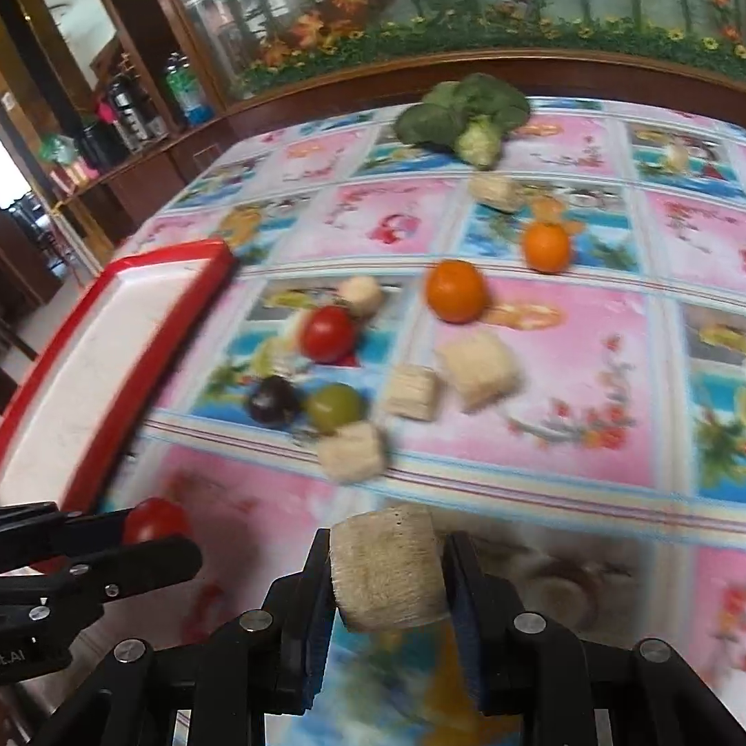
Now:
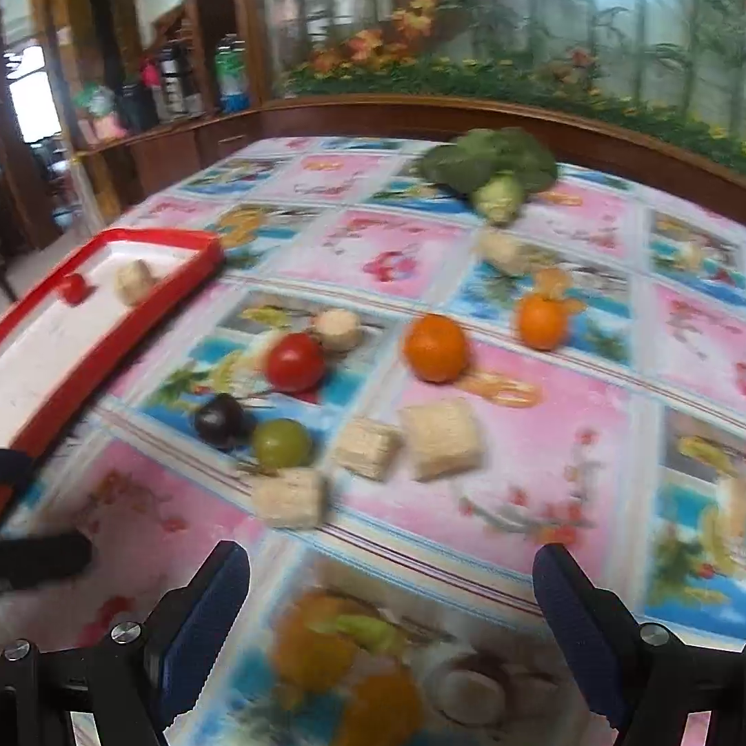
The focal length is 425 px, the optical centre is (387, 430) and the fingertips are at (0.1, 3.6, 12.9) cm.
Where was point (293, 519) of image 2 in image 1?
[359, 471]
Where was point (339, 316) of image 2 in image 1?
[359, 283]
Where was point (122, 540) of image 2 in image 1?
[200, 533]
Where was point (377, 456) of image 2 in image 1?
[424, 397]
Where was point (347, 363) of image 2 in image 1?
[376, 324]
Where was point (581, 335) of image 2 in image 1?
[588, 252]
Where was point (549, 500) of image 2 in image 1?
[589, 406]
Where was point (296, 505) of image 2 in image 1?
[359, 457]
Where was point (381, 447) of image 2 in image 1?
[426, 387]
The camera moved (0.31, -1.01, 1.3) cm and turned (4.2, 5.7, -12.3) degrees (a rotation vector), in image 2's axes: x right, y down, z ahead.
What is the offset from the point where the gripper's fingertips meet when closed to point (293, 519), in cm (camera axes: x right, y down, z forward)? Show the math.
Same point in image 1: (359, 471)
Lens distortion: too large to triangulate
Estimated depth: about 16.5 cm
Right of the camera: about -3.8 cm
Down from the camera: about 3.6 cm
From the fingertips = (right, down, depth) - fingertips = (-3.8, 3.6, 16.5) - (0.1, 3.6, 12.9) = (-3.9, 0.0, 3.6) cm
Between the fingers? no
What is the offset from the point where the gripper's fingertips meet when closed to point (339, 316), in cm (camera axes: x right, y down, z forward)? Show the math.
Same point in image 1: (359, 283)
Lens distortion: small
Corrected for the turn = (359, 283) rotated by (-4.2, -5.7, 12.3) degrees = (346, 309)
Parallax in x = 346 - 339 = 7 px, too small to triangulate
Estimated depth: about 23.2 cm
Right of the camera: about -2.7 cm
Down from the camera: about -6.4 cm
From the fingertips = (right, down, depth) - fingertips = (-2.7, -6.4, 23.2) - (0.1, 3.6, 12.9) = (-2.8, -10.0, 10.3) cm
Between the fingers? no
